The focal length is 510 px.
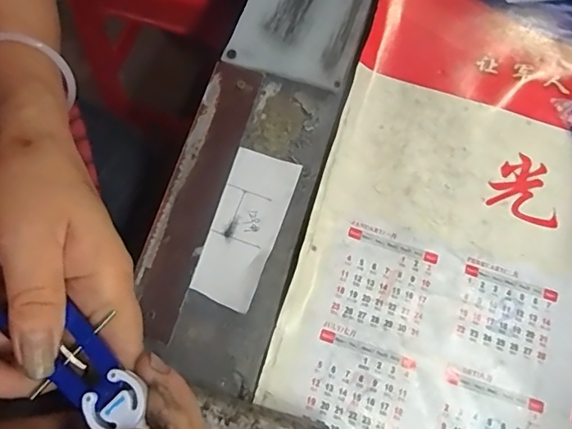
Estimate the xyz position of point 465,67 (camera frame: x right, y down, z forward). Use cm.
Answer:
(14.1, -11.6, 39.9)

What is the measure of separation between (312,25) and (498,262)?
0.729ft

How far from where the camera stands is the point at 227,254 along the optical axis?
0.34 m

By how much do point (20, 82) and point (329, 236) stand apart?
0.21 m

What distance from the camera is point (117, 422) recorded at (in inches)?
8.25

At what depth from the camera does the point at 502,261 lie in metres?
0.35

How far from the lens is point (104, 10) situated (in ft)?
2.19

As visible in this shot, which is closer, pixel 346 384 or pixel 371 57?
pixel 346 384

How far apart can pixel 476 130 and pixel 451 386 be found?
0.18 metres

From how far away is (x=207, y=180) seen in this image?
35.9 centimetres

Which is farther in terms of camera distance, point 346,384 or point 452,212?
point 452,212

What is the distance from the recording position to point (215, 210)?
0.35 m

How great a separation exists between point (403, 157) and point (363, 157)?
29 millimetres

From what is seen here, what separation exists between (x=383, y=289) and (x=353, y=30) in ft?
0.66

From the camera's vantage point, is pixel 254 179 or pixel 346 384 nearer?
pixel 346 384

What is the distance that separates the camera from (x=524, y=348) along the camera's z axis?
0.34m

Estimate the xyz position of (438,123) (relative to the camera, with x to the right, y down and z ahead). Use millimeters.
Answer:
(114, -69, 384)

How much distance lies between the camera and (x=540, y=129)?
387mm

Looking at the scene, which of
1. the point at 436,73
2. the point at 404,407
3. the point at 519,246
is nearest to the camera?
the point at 404,407

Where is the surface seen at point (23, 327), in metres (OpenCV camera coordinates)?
(-0.109, 0.046, 0.211)

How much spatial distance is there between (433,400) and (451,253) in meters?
0.10

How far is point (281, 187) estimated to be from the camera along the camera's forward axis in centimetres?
35.8

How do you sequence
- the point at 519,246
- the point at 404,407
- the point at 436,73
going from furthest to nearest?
the point at 436,73 → the point at 519,246 → the point at 404,407
